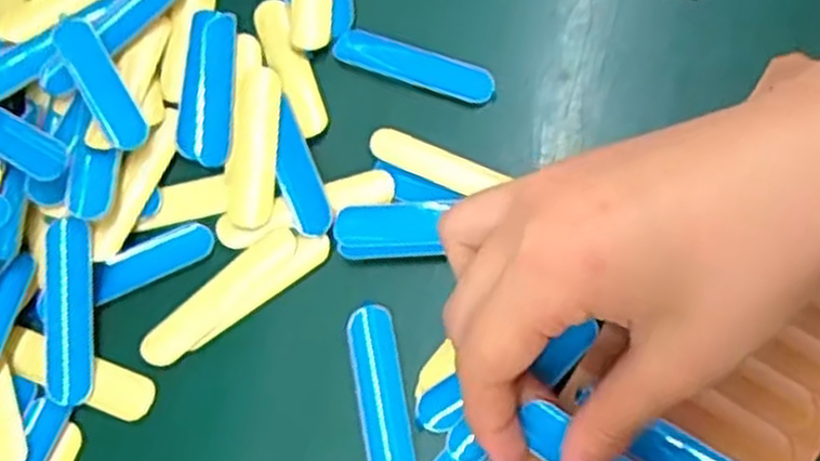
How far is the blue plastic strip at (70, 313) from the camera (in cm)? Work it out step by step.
Endpoints: (68, 217), (67, 410)
Real size ≈ 6.5 cm
Size in the image = √((68 − 67)² + (410 − 217)²) = 193 px
Focal length ≈ 860 px
Depth = focal length × real size / size in the image = 860 × 6.5 / 193 = 29.0 cm
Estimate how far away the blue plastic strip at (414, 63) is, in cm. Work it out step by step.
Endpoints: (333, 42), (495, 92)
Real size ≈ 6.3 cm
Size in the image = √((495 − 333)² + (92 − 42)²) = 170 px
Depth = focal length × real size / size in the image = 860 × 6.3 / 170 = 31.9 cm
